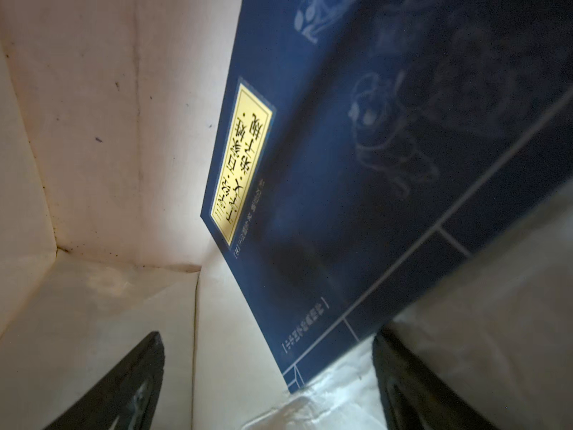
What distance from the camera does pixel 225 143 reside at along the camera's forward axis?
0.125 meters

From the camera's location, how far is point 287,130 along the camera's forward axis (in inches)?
3.72

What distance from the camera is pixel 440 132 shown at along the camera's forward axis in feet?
0.204

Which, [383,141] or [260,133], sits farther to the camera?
[260,133]

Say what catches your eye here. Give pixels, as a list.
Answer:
- navy book [371, 186]
- canvas bag [73, 167]

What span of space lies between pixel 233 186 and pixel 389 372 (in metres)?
0.100

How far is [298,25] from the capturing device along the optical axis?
0.082 m

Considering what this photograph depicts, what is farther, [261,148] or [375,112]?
[261,148]

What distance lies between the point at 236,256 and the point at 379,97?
0.104m

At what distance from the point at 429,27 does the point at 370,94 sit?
0.018m

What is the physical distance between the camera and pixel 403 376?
80 mm

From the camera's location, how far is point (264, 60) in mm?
95

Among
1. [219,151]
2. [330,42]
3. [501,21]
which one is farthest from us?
[219,151]

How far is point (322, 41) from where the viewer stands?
77 millimetres

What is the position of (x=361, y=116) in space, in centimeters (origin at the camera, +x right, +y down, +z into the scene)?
(2.2, -2.7, 7.4)

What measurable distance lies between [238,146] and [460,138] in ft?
0.289

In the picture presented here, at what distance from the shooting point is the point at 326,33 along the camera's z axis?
2.98 inches

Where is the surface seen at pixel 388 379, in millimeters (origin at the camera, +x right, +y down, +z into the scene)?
(35, 54, 90)
